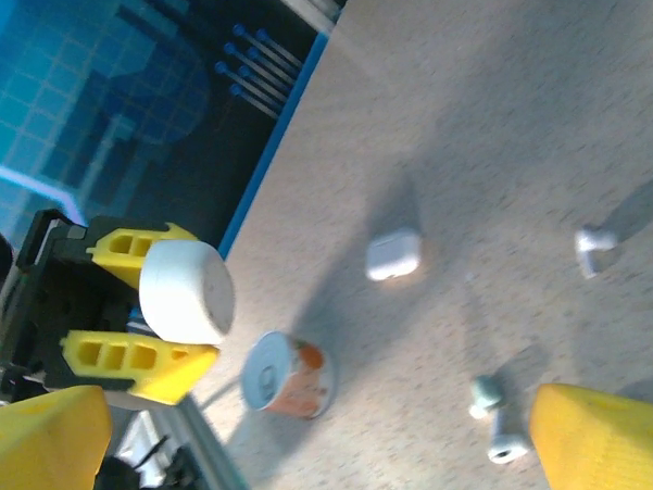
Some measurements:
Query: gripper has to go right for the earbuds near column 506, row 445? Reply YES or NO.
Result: YES
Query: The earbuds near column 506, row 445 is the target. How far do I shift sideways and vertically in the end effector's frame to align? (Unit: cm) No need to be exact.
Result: right 12, down 15
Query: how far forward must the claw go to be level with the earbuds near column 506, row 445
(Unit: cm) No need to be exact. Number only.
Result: 11
